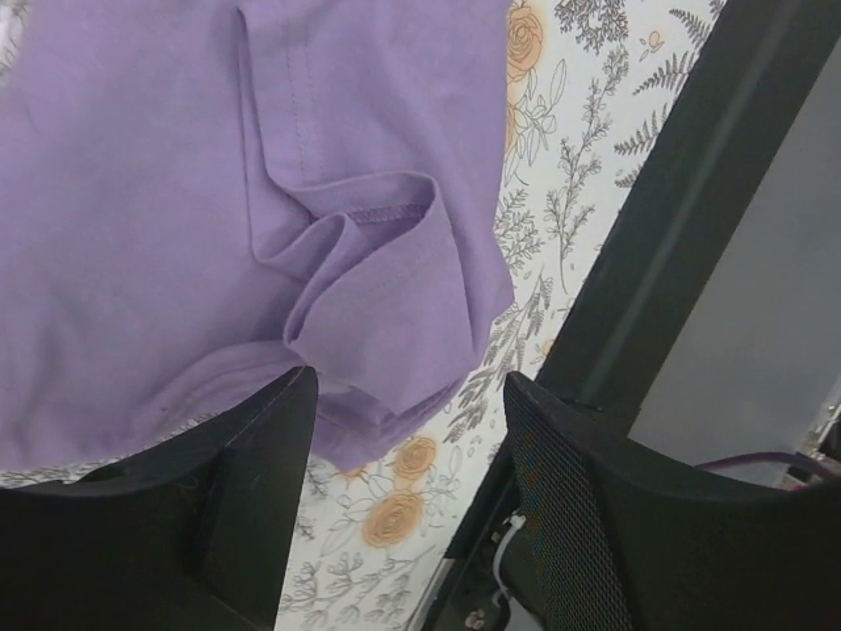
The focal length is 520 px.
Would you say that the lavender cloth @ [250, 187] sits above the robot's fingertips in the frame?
yes
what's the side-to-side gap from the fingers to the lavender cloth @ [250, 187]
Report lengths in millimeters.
left 57 millimeters
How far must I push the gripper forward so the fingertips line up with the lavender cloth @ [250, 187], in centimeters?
approx. 7.3 centimeters
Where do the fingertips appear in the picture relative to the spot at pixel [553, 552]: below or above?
above
